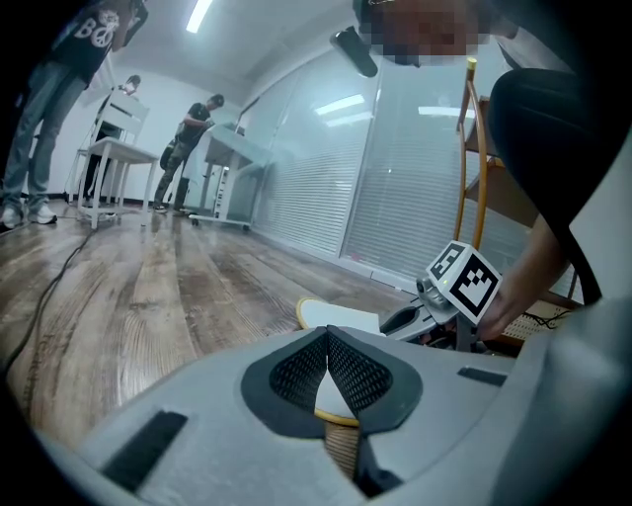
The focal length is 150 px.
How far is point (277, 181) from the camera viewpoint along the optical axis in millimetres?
1212

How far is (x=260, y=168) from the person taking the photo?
1394 millimetres

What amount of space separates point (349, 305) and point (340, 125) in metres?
1.14

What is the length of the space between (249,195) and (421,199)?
1.59 metres

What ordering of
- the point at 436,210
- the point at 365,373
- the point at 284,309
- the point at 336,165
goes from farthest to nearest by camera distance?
the point at 336,165
the point at 436,210
the point at 284,309
the point at 365,373

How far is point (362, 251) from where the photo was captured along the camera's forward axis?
780 mm

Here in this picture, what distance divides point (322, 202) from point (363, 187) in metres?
0.28

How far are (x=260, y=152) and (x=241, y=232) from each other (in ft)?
2.39

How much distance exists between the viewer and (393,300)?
18.53 inches

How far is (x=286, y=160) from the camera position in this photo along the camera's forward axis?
1151 millimetres

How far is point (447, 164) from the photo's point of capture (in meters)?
0.50

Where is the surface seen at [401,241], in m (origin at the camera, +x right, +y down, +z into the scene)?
(0.395, -0.060, 0.666)

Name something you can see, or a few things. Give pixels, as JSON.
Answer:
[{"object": "slipper", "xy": [341, 314]}]

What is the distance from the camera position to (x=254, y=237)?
1084 millimetres

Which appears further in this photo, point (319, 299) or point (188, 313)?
point (319, 299)

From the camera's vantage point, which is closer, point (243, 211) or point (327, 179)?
point (327, 179)

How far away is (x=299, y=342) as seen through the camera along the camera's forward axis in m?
0.08

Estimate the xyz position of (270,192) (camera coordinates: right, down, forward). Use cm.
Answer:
(-45.5, -56.9, 127.2)
